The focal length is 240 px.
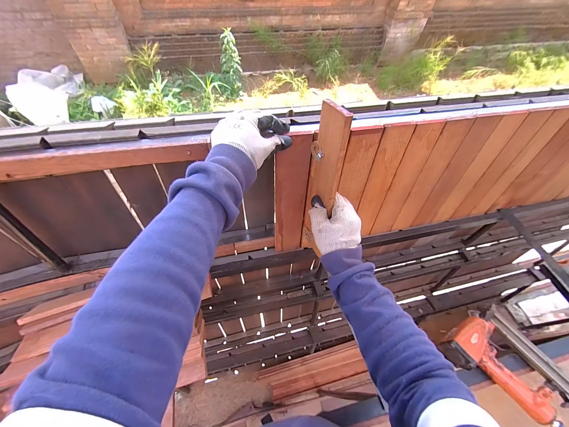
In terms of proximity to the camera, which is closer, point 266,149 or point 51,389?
point 51,389

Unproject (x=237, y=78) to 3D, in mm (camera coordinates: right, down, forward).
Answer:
(-496, -1439, 2570)

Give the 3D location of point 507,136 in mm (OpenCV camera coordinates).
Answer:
(497, -170, 537)

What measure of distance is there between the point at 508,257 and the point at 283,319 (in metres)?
1.209

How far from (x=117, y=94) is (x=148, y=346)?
9.115 feet

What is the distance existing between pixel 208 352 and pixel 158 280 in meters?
0.899

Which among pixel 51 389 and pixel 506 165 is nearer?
pixel 51 389

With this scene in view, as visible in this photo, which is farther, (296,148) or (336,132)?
(296,148)

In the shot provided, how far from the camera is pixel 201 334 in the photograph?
47.7cm

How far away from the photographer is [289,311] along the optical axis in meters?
1.004

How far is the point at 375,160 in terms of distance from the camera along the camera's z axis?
0.495 meters

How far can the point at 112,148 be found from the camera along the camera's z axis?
15.00 inches

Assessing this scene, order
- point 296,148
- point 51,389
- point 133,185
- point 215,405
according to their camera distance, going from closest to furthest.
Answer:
point 51,389 → point 296,148 → point 133,185 → point 215,405

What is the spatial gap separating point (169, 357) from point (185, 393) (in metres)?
1.168

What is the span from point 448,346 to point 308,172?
1.542 feet

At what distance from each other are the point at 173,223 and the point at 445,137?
53.4 centimetres

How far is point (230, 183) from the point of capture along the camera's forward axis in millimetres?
309

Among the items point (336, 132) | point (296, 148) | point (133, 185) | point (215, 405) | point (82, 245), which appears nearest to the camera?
point (336, 132)

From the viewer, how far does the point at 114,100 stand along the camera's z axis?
2.200m

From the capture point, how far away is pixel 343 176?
1.652 ft

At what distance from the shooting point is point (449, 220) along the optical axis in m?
0.727

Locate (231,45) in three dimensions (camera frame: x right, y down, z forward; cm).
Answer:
(-51.4, -161.9, 232.4)

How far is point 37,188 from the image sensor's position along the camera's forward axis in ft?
1.460
